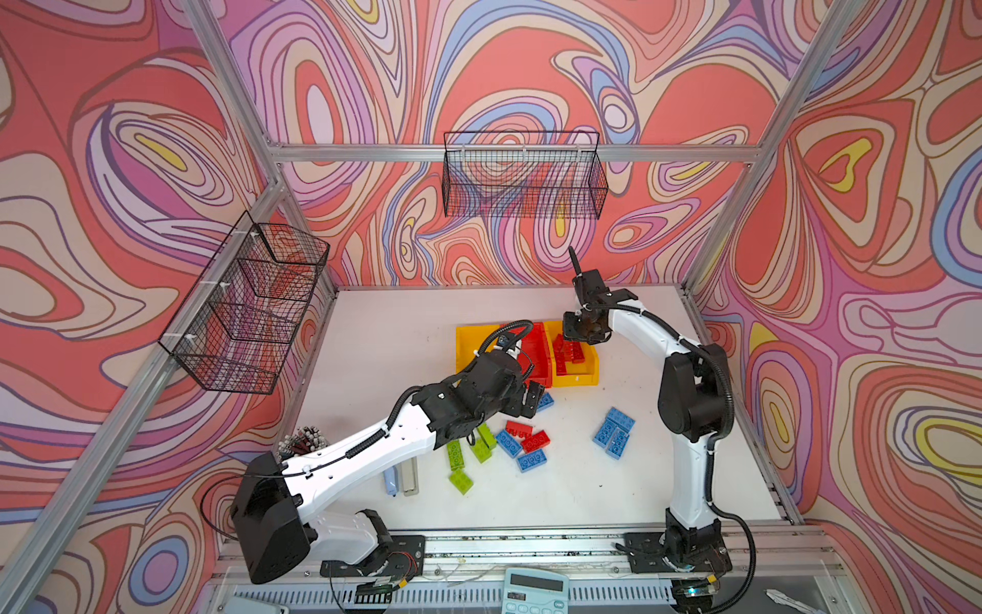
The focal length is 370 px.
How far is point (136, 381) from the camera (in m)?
0.582
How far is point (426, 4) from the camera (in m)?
0.744
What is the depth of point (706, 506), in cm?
62.9
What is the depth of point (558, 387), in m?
0.987
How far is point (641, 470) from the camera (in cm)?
88.4
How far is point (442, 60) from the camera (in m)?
0.811
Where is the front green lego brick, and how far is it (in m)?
(464, 483), 0.832 m
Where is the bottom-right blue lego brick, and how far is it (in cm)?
(617, 445), 88.3 cm
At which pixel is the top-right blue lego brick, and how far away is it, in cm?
(617, 418), 92.6 cm
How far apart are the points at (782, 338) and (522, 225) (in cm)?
71.8
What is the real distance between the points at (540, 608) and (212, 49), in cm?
123.6
